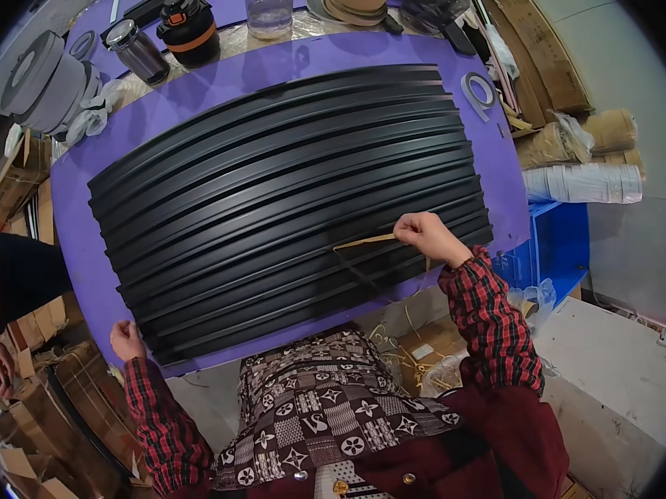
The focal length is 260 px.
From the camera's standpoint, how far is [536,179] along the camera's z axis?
3.333ft

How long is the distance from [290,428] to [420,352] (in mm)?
1094

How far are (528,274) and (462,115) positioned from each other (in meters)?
1.012

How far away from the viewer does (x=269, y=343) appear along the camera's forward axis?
0.464m

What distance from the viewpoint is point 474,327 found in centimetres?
32.1

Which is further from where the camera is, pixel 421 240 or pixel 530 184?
pixel 530 184

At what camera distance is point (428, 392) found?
913 millimetres

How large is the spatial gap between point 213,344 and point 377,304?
34.0cm

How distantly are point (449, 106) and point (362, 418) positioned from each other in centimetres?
59.3

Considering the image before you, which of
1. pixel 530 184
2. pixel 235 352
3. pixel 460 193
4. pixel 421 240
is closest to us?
pixel 421 240

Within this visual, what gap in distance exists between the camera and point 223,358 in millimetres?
452

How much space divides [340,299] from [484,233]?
362mm

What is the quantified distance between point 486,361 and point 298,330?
0.338m

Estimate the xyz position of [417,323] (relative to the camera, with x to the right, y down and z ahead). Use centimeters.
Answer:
(46.7, 39.9, 130.6)

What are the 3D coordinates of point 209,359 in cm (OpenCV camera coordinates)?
(-25.1, 22.4, 44.6)

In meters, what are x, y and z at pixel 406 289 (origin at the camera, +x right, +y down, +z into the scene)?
(0.151, 0.081, 0.510)

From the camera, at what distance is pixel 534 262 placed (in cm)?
97.9

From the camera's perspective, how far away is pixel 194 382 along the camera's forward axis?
1.124m

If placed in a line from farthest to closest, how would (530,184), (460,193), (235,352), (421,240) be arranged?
(530,184) > (460,193) > (235,352) > (421,240)

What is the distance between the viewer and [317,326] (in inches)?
19.01

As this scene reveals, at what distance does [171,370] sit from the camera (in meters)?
0.439

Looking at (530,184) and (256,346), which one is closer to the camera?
(256,346)

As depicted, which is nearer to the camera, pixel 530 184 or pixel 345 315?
pixel 345 315
